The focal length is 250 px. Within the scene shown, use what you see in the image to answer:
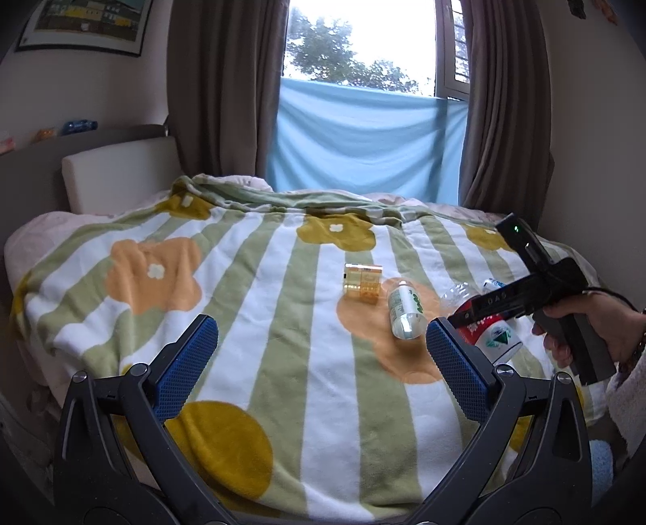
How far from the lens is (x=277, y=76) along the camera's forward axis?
2.754 ft

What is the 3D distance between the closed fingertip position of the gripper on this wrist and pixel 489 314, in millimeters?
203

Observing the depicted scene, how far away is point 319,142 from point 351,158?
0.17 m

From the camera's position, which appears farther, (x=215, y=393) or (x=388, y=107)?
(x=388, y=107)

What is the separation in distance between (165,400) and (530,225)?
156.6cm

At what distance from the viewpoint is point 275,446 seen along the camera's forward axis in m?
0.23

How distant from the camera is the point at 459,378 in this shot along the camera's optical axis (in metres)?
0.08

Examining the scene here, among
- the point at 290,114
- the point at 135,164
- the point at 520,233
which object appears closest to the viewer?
the point at 520,233

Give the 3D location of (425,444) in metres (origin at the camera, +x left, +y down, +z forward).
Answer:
(-0.133, 0.253, 0.236)

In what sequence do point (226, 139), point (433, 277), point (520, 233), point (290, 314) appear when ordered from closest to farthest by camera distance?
1. point (520, 233)
2. point (290, 314)
3. point (433, 277)
4. point (226, 139)

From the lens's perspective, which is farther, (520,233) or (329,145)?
(329,145)

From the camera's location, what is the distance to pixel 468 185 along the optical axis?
106.8 cm

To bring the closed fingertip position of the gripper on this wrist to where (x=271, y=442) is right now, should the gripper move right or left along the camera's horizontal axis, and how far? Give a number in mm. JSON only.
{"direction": "left", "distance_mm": 63}

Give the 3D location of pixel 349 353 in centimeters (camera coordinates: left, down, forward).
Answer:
(-4.0, 16.3, 37.9)

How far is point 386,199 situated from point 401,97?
545 mm

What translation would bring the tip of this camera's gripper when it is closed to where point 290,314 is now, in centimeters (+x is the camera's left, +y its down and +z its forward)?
(6.2, 8.1, 32.3)

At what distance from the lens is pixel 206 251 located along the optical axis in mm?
578

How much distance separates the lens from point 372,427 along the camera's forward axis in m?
0.26

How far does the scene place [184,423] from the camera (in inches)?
8.81

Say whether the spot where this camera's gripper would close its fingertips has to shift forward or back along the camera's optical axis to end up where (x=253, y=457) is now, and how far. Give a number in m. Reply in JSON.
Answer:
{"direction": "forward", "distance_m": 0.079}

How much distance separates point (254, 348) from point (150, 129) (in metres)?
1.02

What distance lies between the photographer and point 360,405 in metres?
0.29

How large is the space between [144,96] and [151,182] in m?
0.44

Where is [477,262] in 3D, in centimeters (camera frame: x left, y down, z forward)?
(-44.3, 3.1, 62.3)

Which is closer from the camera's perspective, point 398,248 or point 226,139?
point 398,248

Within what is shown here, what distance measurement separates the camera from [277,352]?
14.52 inches

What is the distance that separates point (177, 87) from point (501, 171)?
60.72 inches
